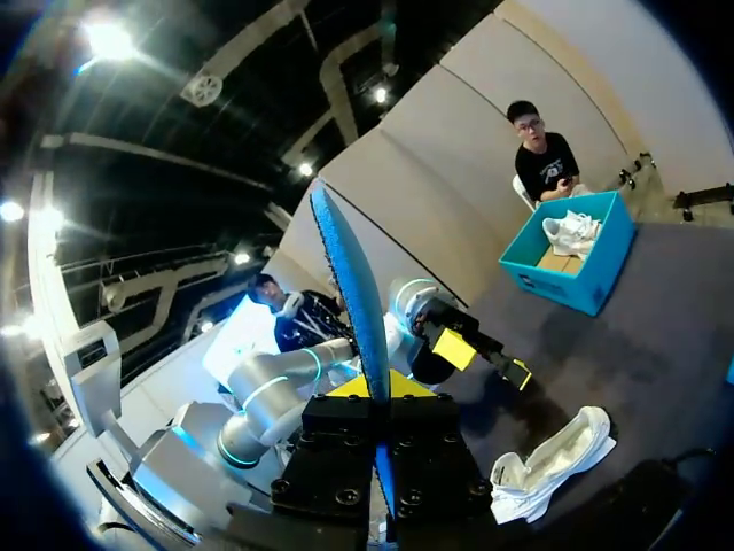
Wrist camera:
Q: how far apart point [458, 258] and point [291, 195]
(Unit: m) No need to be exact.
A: 4.7 metres
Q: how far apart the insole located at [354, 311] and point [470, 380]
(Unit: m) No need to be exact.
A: 0.7 metres
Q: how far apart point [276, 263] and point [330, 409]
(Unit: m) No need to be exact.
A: 2.2 metres
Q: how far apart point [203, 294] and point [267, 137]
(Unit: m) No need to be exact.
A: 4.0 metres
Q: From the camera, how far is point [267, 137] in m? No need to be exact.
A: 3.6 metres
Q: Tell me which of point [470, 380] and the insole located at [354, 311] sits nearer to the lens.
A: the insole located at [354, 311]
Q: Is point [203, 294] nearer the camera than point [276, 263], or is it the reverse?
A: point [276, 263]
